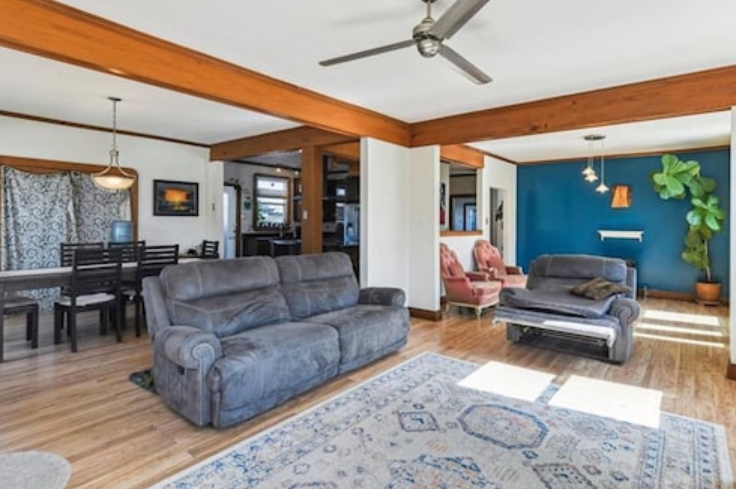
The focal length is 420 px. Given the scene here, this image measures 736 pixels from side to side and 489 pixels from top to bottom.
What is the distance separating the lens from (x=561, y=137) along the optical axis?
5806mm

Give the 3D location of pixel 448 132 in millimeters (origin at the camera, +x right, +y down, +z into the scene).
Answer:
(1039, -1429, 5154)

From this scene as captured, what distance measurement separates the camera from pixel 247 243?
356 inches

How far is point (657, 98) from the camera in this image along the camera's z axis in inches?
138

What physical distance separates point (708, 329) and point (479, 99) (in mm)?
3920

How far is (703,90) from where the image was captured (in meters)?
3.27

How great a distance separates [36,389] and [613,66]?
522 cm

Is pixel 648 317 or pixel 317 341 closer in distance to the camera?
pixel 317 341

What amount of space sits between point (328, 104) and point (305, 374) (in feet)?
9.27

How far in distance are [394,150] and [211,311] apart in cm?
316

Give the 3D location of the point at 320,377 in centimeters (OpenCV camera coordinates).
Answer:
(-34, 100, 326)

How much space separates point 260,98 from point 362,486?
10.6 ft

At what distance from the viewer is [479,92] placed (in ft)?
13.4

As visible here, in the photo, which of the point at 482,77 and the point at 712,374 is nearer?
the point at 482,77

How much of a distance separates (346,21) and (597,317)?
3.31 meters

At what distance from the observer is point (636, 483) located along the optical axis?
2.00m

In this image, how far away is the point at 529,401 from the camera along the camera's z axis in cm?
297

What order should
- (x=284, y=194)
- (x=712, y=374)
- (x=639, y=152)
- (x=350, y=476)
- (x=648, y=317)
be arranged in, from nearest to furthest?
(x=350, y=476)
(x=712, y=374)
(x=648, y=317)
(x=639, y=152)
(x=284, y=194)

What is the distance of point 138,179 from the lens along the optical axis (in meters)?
6.95

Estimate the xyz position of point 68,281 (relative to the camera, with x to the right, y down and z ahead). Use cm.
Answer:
(-294, 35, 452)

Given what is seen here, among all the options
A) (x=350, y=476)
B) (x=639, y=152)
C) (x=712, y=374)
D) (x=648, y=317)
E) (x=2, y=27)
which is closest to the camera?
(x=350, y=476)

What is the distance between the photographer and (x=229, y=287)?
11.4 feet

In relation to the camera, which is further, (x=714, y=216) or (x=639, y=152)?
(x=639, y=152)
